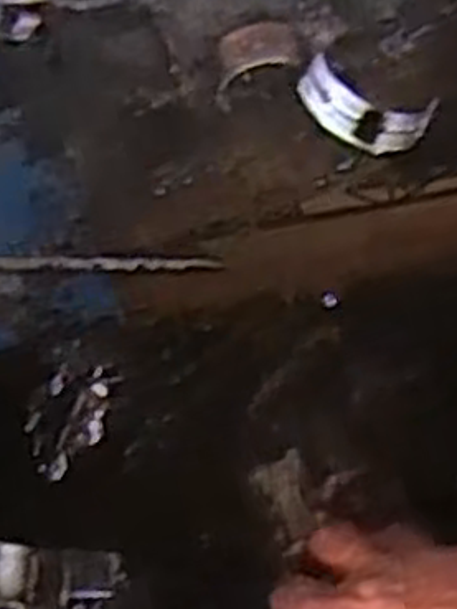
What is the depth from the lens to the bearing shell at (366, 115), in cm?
64.9
